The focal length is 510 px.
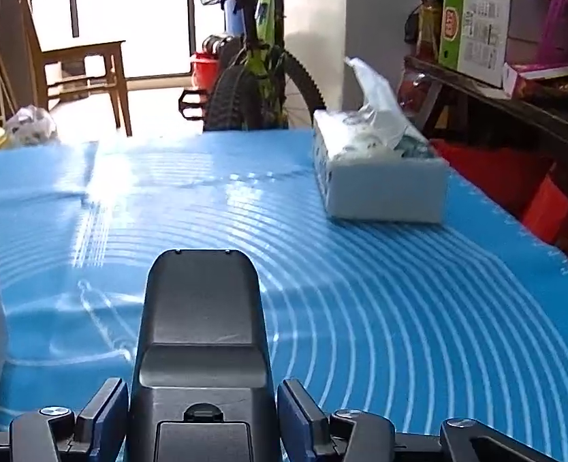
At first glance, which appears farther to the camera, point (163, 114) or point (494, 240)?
point (163, 114)

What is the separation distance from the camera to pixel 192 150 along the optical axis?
51.0 cm

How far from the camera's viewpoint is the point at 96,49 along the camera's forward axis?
1.802m

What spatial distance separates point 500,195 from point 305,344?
88.7 centimetres

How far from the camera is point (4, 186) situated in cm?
42.1

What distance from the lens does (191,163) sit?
1.565 feet

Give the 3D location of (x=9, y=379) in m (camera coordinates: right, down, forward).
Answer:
(-0.129, 0.070, 0.209)

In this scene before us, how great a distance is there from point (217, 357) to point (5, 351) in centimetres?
14.8

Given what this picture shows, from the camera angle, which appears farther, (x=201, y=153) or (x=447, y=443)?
(x=201, y=153)

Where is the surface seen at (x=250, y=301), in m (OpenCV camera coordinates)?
(-0.010, 0.020, 0.145)

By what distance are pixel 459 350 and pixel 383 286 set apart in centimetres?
6.7

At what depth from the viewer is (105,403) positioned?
102mm

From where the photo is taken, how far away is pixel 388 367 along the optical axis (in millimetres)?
239

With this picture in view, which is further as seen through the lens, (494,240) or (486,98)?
(486,98)

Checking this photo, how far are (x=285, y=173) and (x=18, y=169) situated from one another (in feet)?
0.876

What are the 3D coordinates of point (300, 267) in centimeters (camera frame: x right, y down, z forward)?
(1.0, 2.3, 31.8)

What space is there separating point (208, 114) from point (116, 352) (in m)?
0.487

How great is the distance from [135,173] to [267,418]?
378mm

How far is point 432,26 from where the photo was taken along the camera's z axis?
1177 mm

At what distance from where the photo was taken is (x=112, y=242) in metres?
0.336

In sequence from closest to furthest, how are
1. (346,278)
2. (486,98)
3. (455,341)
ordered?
(455,341)
(346,278)
(486,98)

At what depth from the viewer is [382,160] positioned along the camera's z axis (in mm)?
359

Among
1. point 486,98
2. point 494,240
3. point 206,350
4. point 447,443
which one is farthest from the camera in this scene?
point 486,98
